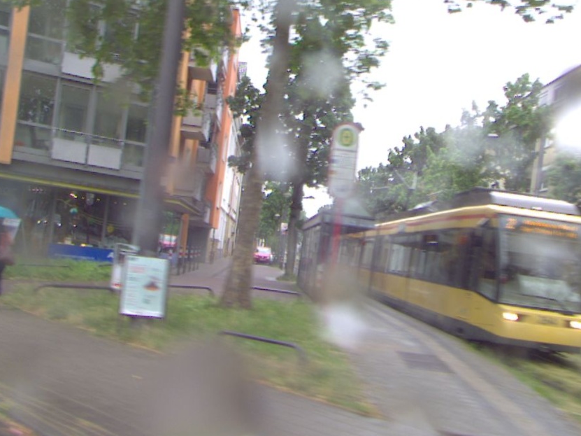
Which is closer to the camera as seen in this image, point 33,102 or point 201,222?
point 33,102

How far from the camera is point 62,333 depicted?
9812 millimetres

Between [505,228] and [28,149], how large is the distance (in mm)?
15748

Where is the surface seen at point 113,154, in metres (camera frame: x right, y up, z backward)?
(-6.03, 2.05, -23.68)

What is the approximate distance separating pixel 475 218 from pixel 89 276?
1114cm

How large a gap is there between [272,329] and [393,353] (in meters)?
2.09

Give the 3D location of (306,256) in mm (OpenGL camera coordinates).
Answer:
(569, -1326, -24371)

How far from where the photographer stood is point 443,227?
55.0ft

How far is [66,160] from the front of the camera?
75.6 feet

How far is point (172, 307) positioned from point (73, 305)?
1743 millimetres

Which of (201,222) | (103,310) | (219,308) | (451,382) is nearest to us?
(451,382)

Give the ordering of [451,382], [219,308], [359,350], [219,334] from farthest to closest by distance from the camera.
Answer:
[219,308] > [359,350] > [219,334] > [451,382]

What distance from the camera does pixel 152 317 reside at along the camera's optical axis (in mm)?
10318

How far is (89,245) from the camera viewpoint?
29.3m

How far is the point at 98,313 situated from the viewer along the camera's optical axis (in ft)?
36.8

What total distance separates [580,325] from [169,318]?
786 cm

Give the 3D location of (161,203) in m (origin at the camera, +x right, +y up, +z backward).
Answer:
(-1.94, 0.21, -10.42)

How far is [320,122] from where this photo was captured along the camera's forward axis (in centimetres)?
3221

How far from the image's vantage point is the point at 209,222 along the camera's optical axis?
129 ft

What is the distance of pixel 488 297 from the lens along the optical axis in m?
13.6

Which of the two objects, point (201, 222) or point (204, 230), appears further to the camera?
point (204, 230)

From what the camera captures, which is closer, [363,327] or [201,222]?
[363,327]

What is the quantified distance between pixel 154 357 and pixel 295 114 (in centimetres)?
2328
